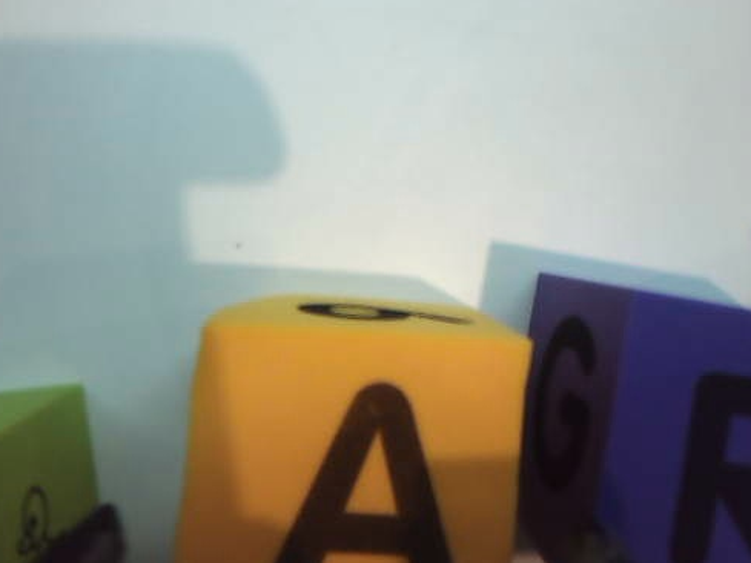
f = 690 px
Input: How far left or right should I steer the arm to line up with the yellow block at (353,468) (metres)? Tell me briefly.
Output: 0.001 m right, roughly.
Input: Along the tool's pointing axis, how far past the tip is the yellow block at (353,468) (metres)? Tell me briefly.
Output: Close to 0.010 m.
